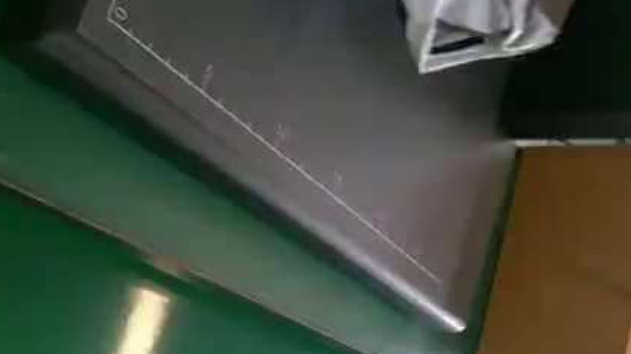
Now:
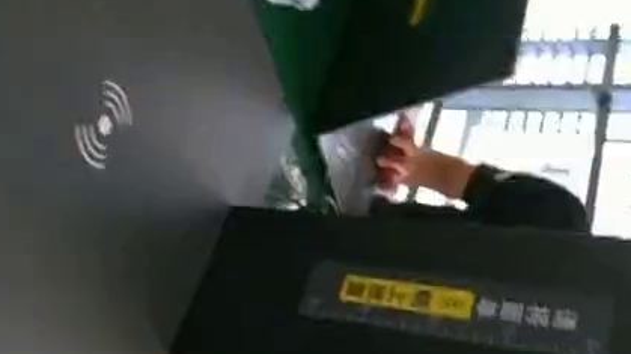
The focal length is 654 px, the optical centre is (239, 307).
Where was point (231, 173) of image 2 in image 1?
out of view
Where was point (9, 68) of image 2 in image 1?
out of view
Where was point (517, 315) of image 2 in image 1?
out of view
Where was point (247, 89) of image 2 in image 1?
out of view
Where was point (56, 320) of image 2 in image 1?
[401, 74]
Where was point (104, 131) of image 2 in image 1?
out of view
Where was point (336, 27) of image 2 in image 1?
out of view
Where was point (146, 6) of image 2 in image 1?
out of view
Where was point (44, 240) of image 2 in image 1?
out of view
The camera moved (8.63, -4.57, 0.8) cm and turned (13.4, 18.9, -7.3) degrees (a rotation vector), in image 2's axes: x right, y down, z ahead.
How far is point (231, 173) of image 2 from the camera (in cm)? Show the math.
In image 1: out of view, so can't triangulate
Depth by eye ~ 57.5 cm
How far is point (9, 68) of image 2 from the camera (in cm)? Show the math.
In image 1: out of view, so can't triangulate
Depth by eye ~ 34.0 cm
